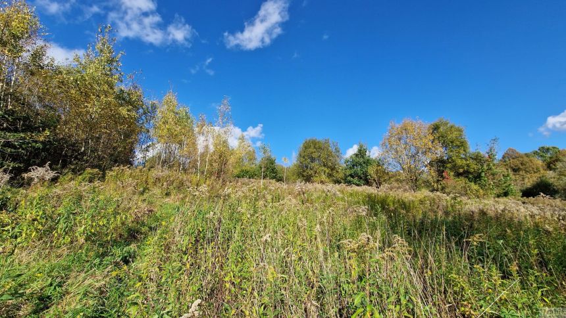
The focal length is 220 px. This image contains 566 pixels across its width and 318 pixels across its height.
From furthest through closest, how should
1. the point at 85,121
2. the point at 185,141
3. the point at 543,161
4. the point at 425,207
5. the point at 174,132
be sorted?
the point at 543,161
the point at 185,141
the point at 174,132
the point at 85,121
the point at 425,207

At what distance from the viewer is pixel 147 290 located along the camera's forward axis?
2822 millimetres

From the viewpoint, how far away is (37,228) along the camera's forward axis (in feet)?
11.9

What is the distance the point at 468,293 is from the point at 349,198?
6.38 m

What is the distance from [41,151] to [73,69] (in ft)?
26.7

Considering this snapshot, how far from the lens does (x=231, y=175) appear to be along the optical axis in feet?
53.4

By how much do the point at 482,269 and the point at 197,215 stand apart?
4592mm

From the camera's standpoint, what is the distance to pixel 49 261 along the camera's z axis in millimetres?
3135

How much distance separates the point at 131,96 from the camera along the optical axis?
59.1 ft

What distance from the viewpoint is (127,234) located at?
14.1ft

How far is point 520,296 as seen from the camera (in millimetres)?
2383

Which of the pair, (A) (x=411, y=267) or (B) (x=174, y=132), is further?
(B) (x=174, y=132)

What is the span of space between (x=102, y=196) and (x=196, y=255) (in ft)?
11.9

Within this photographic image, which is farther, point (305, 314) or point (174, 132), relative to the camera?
point (174, 132)

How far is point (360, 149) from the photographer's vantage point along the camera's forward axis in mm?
33500

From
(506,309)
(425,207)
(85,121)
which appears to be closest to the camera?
(506,309)

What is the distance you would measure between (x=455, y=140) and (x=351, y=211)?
24183 mm

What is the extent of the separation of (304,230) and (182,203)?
3875 millimetres

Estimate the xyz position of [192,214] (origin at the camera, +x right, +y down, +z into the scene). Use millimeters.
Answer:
(-1933, 1188, 4676)

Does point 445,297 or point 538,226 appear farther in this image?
point 538,226

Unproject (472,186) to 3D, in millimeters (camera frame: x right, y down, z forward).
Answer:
(13301, 1966, 15391)

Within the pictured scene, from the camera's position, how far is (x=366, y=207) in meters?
5.09

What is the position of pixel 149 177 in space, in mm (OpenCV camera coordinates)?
(-6380, 894, 10430)
